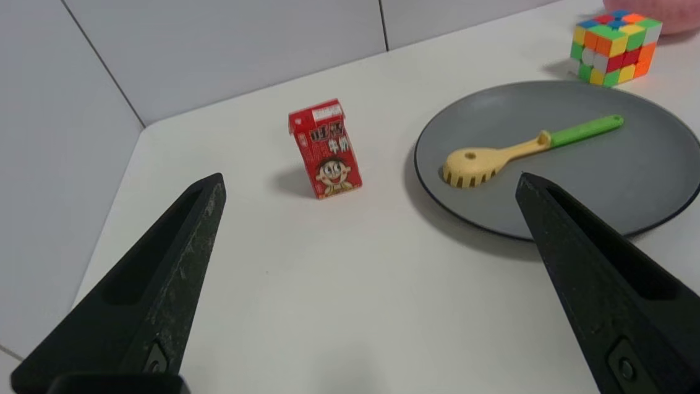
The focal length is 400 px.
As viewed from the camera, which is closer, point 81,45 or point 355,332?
point 355,332

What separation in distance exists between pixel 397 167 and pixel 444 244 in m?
0.110

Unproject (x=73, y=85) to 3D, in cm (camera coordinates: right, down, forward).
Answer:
(-33.0, -13.3, 45.7)

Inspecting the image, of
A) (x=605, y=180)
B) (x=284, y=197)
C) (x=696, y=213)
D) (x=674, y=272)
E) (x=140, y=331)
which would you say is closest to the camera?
(x=140, y=331)

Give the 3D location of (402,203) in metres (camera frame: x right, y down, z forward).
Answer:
(0.048, 0.006, 0.374)

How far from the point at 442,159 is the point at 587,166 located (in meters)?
0.122

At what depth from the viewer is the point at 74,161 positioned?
42.4 centimetres

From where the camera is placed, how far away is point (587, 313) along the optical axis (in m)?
0.089

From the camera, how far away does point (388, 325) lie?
290 millimetres

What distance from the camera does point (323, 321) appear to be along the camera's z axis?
303mm

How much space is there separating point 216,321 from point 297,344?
76 mm

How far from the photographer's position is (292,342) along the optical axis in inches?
11.64

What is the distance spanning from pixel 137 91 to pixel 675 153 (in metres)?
0.647

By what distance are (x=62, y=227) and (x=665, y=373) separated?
18.15 inches

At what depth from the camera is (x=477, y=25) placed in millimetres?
620

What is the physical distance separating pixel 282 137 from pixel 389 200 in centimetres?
18.9

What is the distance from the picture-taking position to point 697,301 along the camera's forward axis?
75 millimetres

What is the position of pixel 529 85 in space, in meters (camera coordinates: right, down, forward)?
(0.190, -0.119, 0.426)

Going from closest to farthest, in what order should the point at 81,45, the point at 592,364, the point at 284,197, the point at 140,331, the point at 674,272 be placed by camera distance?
the point at 140,331 < the point at 592,364 < the point at 674,272 < the point at 284,197 < the point at 81,45

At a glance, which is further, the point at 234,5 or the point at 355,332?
the point at 234,5

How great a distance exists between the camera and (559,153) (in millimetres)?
368

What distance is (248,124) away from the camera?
1.774ft

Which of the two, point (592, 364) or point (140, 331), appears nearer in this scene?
point (140, 331)
